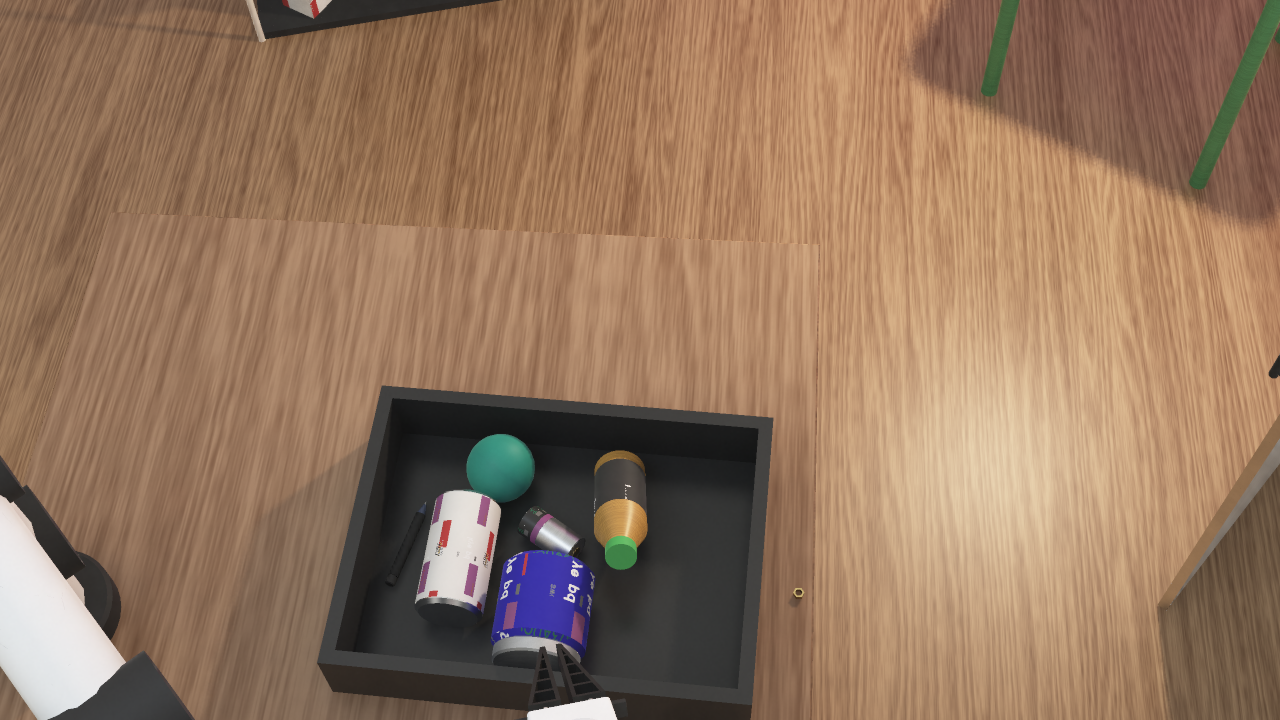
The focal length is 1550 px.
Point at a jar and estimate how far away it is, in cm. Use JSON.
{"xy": [541, 608], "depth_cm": 142.6}
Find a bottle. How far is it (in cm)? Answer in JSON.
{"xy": [620, 507], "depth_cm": 147.6}
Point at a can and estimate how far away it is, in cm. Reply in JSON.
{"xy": [458, 558], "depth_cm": 148.1}
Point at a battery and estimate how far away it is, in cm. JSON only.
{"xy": [550, 533], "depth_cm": 153.0}
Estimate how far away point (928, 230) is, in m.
2.51
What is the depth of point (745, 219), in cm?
253.3
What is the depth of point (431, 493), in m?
1.59
